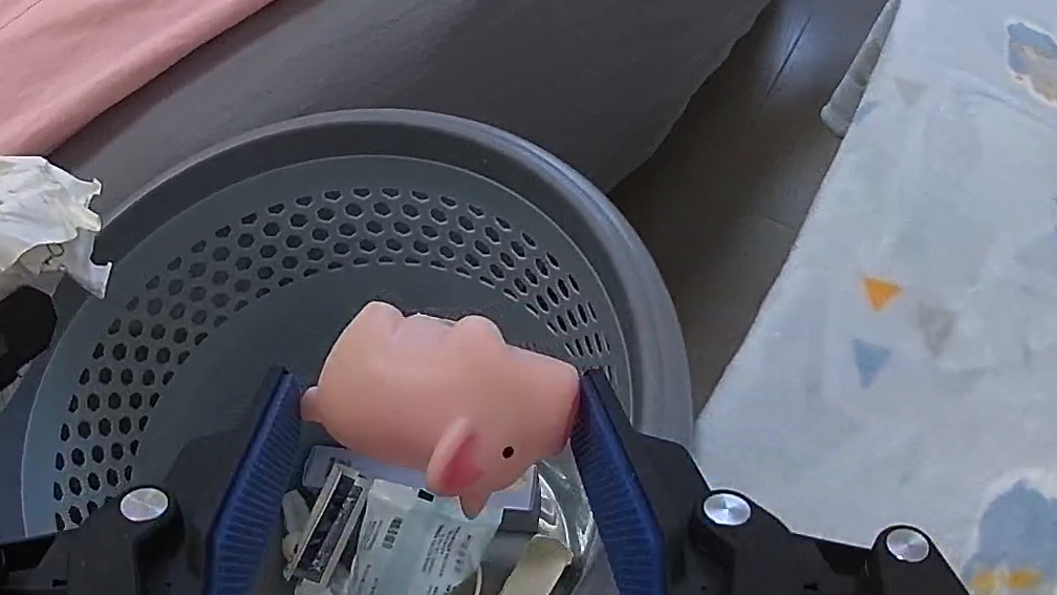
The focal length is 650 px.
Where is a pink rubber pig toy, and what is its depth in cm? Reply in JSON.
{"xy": [421, 391], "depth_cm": 10.5}
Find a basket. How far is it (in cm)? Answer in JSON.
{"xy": [245, 259], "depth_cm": 31.8}
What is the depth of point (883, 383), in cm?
16.7
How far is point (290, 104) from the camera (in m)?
0.322
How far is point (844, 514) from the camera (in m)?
0.146
